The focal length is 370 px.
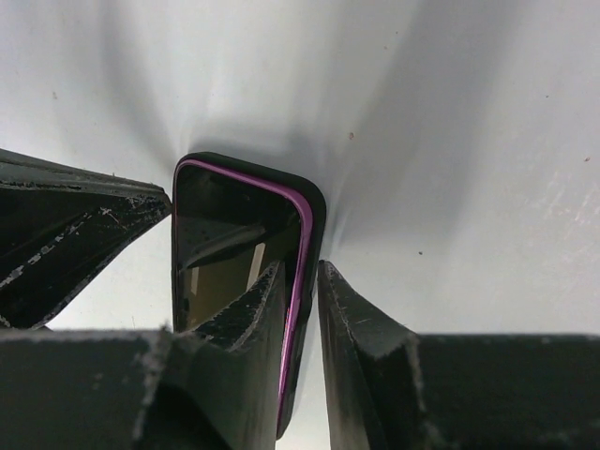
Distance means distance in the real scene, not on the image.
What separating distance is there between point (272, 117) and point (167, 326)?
0.15m

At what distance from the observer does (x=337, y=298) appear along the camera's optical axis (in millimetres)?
101

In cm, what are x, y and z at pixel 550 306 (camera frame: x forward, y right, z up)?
(13.1, 9.0, -3.1)

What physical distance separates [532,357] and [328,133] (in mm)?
126

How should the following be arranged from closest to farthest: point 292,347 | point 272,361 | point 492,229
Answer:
point 272,361, point 492,229, point 292,347

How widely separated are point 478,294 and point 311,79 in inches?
4.19

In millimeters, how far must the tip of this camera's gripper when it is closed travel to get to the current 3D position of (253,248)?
31

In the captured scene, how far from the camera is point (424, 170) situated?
0.14 m

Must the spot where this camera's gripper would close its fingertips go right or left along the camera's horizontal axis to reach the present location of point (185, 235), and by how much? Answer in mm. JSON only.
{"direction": "left", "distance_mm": 59}

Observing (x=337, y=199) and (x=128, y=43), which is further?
(x=128, y=43)

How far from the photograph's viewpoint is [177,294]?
0.21 meters

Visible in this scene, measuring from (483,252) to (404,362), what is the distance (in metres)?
0.12

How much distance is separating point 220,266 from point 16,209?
3.40 inches

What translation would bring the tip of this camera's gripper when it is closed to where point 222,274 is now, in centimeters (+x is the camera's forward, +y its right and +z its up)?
(3.8, -3.9, -1.0)

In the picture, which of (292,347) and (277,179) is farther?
(292,347)

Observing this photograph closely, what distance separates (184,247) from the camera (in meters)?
0.19

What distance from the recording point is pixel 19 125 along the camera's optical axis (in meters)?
0.24

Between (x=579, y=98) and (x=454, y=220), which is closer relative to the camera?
(x=579, y=98)

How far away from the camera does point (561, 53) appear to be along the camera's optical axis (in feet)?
0.36

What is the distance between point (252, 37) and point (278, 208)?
0.232ft

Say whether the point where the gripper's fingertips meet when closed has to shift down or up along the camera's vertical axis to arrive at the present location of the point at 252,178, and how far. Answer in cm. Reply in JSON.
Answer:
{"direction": "up", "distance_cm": 3.5}

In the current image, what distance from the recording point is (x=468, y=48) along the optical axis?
120 mm

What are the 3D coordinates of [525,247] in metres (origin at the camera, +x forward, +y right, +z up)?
(0.129, 0.079, -0.009)

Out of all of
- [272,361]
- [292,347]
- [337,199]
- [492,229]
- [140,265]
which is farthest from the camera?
[140,265]

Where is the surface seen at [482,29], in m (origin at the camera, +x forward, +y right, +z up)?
(0.117, 0.058, 0.061)

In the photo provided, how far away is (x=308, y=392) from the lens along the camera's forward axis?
0.20 m

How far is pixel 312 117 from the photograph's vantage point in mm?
150
